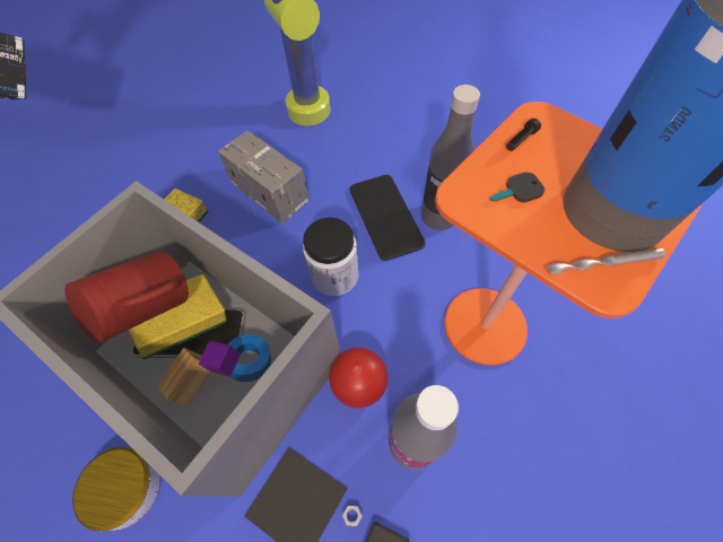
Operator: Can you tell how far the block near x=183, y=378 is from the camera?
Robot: Looks like 50.6 cm.
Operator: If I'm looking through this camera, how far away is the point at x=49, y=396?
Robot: Roughly 54.9 cm.
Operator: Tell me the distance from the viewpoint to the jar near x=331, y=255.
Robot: 51.6 cm from the camera.
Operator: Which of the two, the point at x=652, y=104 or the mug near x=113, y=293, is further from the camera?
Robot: The more distant is the mug near x=113, y=293.
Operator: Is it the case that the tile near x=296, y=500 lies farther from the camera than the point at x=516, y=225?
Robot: yep
